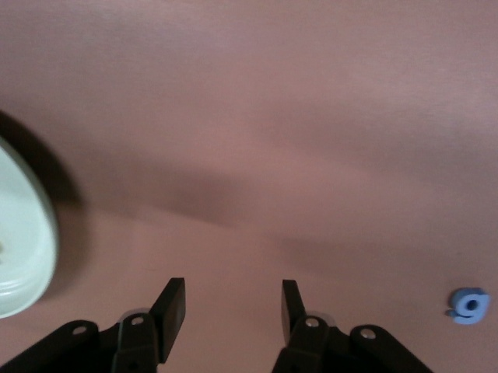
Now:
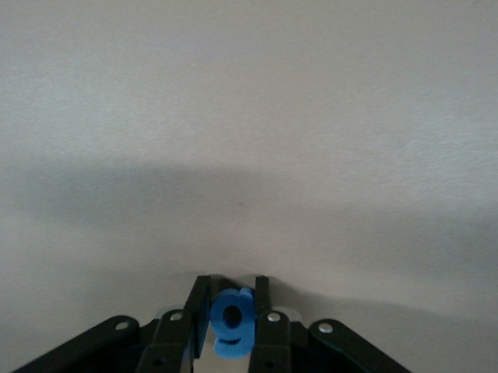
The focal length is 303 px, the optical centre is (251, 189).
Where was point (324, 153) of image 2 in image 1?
out of view
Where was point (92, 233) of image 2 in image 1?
[352, 255]
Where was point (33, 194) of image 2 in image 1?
[315, 226]
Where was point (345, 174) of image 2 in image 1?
out of view
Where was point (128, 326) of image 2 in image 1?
on the gripper
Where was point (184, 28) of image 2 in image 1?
[471, 137]
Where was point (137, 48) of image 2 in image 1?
[430, 143]
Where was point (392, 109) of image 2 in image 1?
out of view
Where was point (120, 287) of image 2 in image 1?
[360, 287]
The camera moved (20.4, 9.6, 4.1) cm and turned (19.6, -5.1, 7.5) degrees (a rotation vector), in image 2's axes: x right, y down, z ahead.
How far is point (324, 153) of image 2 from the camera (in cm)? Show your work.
In image 1: out of view, so can't triangulate
Estimated depth ≈ 15.0 cm
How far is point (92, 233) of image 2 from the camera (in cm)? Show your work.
In image 1: (352, 255)
Lens distortion: small
Without the rotation = (352, 255) rotated by (-19.6, 5.1, -7.5) degrees = (417, 363)
Shift in x = 417 − 92 = 325 px
Pixels from centre = 417 − 251 = 166 px
Depth = (focal length × move right − pixels from centre × move ahead) ÷ shift = (303 × 20.4 − 166 × 4.1) ÷ 325 = (6181.2 − 680.6) ÷ 325 = 5500.6 ÷ 325 = 16.9 cm
